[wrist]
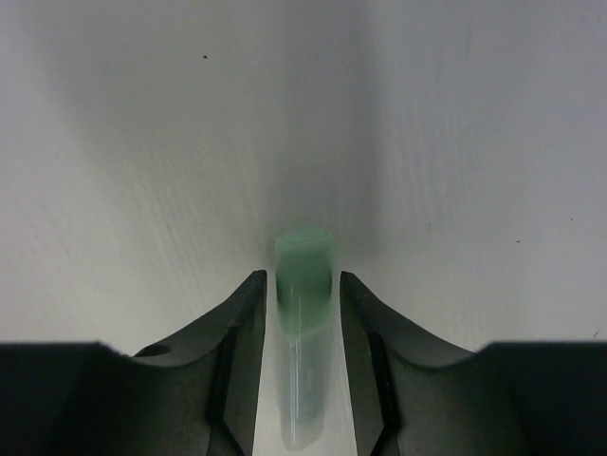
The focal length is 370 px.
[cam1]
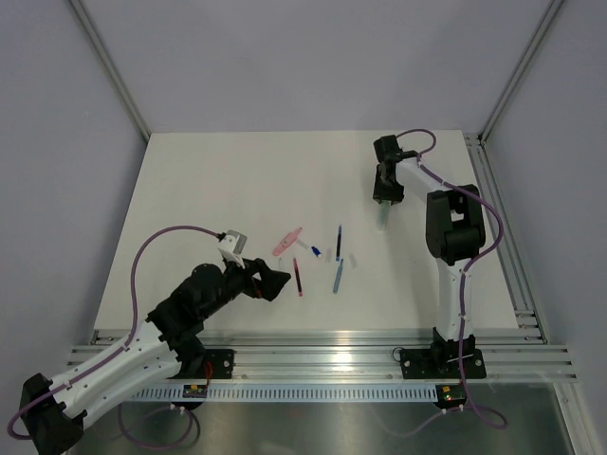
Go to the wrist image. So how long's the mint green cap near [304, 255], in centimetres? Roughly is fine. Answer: 4 cm.
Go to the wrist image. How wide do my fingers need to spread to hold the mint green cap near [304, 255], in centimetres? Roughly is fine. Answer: 2 cm.
